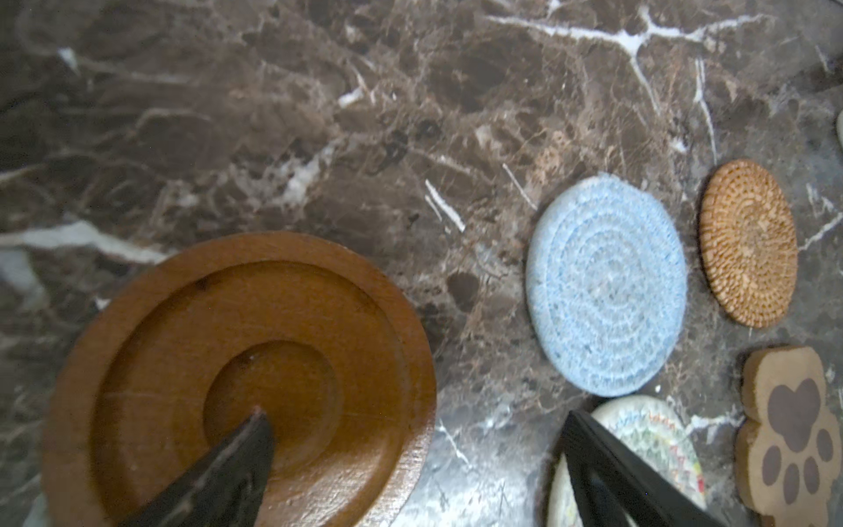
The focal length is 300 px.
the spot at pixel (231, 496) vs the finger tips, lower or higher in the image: Lower.
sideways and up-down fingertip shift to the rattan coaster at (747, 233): Right by 8.7 inches; up by 0.6 inches.
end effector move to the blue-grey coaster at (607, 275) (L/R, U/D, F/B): Right by 3.8 inches; up by 0.6 inches; forward by 2.7 inches.
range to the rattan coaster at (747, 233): 7.8 inches.
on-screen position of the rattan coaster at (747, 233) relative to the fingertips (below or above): Above.
